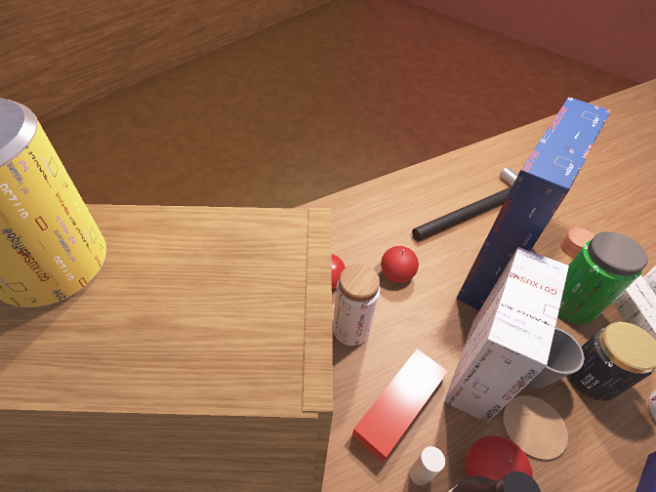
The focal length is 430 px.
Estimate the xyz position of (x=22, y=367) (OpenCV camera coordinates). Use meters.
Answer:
(-0.179, 0.071, 0.241)

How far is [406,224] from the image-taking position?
2.803ft

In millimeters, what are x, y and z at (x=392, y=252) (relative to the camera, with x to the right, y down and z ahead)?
(110, 11, 733)

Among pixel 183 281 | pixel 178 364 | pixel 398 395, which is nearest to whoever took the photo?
pixel 178 364

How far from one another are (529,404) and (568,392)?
0.068 metres

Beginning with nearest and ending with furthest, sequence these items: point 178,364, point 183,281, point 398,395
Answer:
point 178,364 < point 183,281 < point 398,395

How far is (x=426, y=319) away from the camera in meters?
0.717

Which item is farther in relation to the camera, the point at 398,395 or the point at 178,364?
the point at 398,395

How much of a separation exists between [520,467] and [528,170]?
35.3 centimetres

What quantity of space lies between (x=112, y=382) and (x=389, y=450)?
1.387 ft

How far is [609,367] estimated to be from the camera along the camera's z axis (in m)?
0.583

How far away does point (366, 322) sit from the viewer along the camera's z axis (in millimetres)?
626

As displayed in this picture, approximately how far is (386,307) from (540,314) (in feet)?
0.881

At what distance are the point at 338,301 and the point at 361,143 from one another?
6.659 feet

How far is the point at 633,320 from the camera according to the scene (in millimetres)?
716

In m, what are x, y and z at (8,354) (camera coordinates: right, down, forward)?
(-0.191, 0.065, 0.245)

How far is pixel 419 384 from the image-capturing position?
0.617m

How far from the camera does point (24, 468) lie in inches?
13.17

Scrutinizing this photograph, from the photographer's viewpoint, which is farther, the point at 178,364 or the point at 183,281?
the point at 183,281

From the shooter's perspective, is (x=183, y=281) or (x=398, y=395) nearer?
(x=183, y=281)

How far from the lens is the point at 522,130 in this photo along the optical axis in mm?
1070

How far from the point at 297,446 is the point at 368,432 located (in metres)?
0.326

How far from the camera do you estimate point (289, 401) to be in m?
0.236
